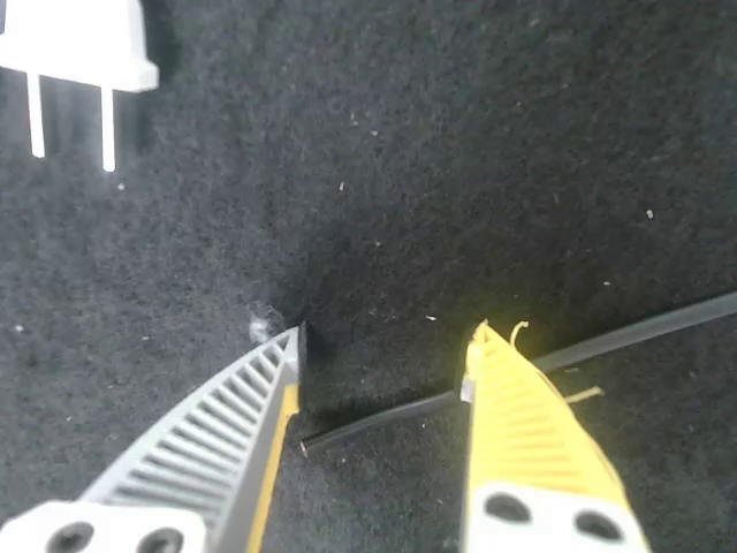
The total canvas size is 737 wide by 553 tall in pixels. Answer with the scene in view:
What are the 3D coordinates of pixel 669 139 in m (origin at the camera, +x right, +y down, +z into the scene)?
(0.064, -0.026, 0.107)

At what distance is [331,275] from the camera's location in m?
0.115

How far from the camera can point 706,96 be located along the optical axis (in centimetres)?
10.4

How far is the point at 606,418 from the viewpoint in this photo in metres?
0.132

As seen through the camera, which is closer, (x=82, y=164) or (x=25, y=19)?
(x=25, y=19)

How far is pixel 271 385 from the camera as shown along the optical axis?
0.324 feet

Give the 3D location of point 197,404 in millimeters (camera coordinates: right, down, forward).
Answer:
(-28, 24, 92)

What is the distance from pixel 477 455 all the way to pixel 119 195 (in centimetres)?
8.5

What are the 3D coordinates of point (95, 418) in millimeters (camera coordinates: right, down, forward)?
(-62, 36, 127)

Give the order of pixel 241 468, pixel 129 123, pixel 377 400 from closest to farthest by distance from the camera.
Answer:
pixel 241 468
pixel 129 123
pixel 377 400

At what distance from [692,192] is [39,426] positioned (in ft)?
0.519

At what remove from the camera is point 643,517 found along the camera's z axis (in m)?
0.143

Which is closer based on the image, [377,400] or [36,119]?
[36,119]

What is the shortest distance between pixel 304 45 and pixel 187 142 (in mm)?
30

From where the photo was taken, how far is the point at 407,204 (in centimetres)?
11.0

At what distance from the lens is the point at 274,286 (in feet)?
0.380

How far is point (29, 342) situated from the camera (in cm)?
11.9

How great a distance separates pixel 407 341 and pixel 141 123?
7.3 cm

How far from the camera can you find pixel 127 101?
0.101 meters

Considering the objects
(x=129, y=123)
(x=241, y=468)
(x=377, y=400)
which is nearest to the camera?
(x=241, y=468)

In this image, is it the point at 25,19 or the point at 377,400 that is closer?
the point at 25,19

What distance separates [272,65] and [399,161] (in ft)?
0.101
